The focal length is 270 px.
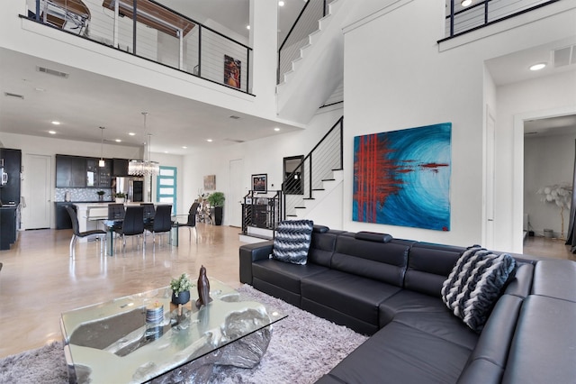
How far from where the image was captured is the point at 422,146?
3.95 m

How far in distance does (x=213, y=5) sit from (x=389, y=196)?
21.5 ft

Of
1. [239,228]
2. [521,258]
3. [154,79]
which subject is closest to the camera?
[521,258]

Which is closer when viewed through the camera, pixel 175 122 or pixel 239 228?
pixel 175 122

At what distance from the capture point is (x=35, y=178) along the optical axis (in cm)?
826

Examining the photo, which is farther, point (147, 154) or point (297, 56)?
point (147, 154)

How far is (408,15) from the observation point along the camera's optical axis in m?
4.17

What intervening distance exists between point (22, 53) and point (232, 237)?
5.34 metres

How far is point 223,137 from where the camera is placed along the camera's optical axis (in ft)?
27.1

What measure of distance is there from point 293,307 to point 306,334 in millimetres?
505

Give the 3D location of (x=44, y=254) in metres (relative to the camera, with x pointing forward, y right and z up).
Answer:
(5.15, -4.67, -1.20)

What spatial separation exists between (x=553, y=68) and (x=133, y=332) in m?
5.57

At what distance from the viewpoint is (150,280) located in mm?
3820

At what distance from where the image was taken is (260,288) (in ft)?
10.8

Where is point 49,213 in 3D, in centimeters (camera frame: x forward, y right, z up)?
(848, -755, -67)

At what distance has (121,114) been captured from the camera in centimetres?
574

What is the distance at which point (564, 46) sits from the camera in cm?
305

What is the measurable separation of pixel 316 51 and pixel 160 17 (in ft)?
12.1

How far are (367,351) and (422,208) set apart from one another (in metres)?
2.90

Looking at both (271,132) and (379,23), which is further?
(271,132)

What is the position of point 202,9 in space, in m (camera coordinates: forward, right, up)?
(7.11, -2.25, 4.82)

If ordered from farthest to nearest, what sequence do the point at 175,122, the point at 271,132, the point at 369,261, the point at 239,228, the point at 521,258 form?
the point at 239,228 → the point at 271,132 → the point at 175,122 → the point at 369,261 → the point at 521,258

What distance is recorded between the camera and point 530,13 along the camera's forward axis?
3.14m
